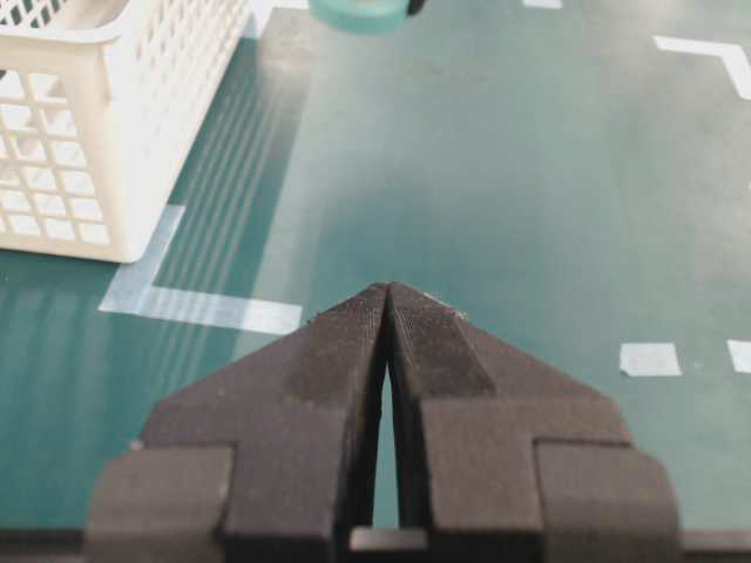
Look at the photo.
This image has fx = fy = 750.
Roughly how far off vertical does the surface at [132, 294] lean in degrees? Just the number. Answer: 89
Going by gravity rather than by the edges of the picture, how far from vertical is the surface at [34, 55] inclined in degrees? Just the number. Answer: 10
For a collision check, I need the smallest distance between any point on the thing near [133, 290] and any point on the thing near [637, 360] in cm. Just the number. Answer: 14.2
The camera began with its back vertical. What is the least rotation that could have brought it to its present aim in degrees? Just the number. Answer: 46
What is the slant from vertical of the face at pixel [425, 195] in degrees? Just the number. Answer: 90
